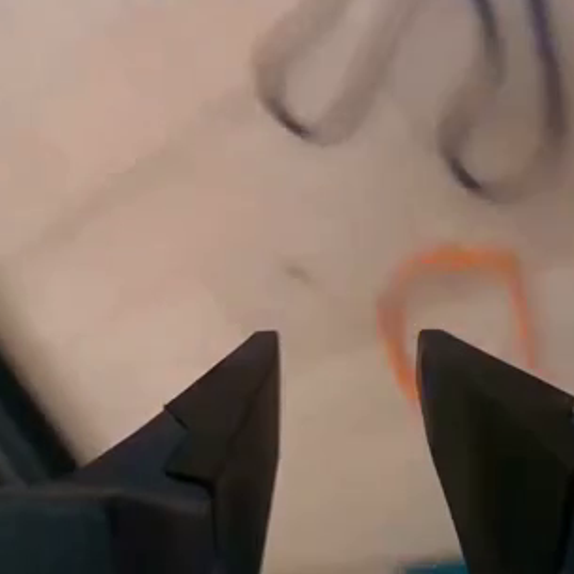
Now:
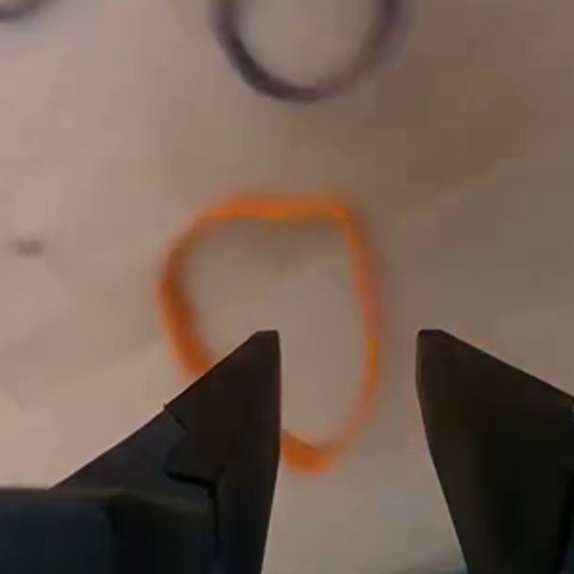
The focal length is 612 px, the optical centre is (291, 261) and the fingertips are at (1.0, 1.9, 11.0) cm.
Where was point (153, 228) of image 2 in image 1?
[381, 267]
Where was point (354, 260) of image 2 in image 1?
[514, 295]
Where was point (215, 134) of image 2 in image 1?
[431, 210]
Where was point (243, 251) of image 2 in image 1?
[440, 285]
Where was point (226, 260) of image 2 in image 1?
[428, 291]
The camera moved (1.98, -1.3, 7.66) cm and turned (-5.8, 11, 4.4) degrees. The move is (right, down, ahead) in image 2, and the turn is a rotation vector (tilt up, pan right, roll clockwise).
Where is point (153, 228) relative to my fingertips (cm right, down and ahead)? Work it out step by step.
Match in image 1: (381, 267)
Lens distortion: small
Corrected for the turn = (381, 267) rotated by (5.8, -11, -4.4) degrees = (261, 203)
Shift in x = 261 − 153 = 108 px
Pixels from centre = 261 − 291 = -30 px
Depth = (focal length × move right − pixels from centre × move ahead) ÷ shift = (612 × 1.98 − (-30) × 7.66) ÷ 108 = (1211.76 − (-229.8)) ÷ 108 = 1441.56 ÷ 108 = 13.3 cm
Right of the camera = (x − centre x) × depth ÷ focal length = (153 − 291) × 13.3 ÷ 612 = -3.0 cm
Down from the camera = (y − centre y) × depth ÷ focal length = (228 − 261) × 13.3 ÷ 612 = -0.7 cm
From the fingertips = (right, down, depth) − fingertips = (-3.0, -0.7, 13.3) − (1.0, 1.9, 11.0) = (-4.0, -2.6, 2.3) cm
Between the fingers? no
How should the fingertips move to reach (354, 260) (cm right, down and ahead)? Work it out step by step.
Match in image 1: (514, 295)
Lens distortion: small
Corrected for the turn = (514, 295) rotated by (5.8, -11, -4.4) degrees = (388, 221)
Shift in y = 221 − 260 = -39 px
Pixels from centre = 221 − 261 = -40 px
Depth = (focal length × move down − pixels from centre × move ahead) ÷ shift = (612 × (-1.3) − (-40) × 7.66) ÷ (-39) = (-795.6 − (-306.4)) ÷ (-39) = -489.2 ÷ (-39) = 12.5 cm
Right of the camera = (x − centre x) × depth ÷ focal length = (354 − 291) × 12.5 ÷ 612 = 1.3 cm
Down from the camera = (y − centre y) × depth ÷ focal length = (260 − 261) × 12.5 ÷ 612 = 0.0 cm
From the fingertips = (right, down, depth) − fingertips = (1.3, 0.0, 12.5) − (1.0, 1.9, 11.0) = (0.3, -1.9, 1.5) cm
Between the fingers? no
